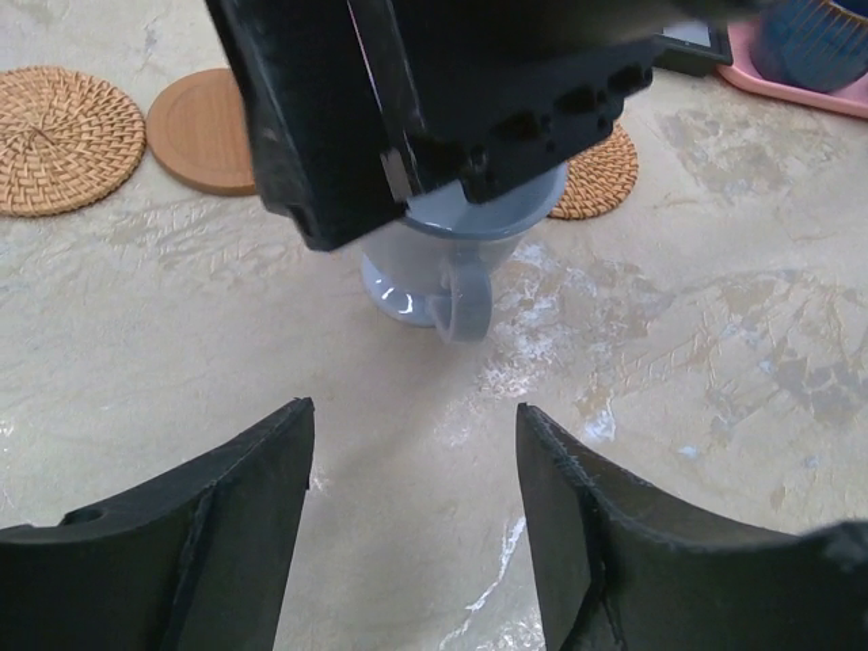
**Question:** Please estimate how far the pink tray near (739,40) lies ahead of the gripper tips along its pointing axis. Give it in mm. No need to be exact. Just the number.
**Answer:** 364

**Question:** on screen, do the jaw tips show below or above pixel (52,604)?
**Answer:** Above

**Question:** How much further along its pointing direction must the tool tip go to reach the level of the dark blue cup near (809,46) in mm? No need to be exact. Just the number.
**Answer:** 307

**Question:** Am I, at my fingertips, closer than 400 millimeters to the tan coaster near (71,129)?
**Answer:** Yes

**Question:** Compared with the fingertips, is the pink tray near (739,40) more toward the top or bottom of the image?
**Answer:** Top

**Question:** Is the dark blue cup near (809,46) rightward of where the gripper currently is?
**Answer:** Yes

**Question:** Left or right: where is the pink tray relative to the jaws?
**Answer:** right

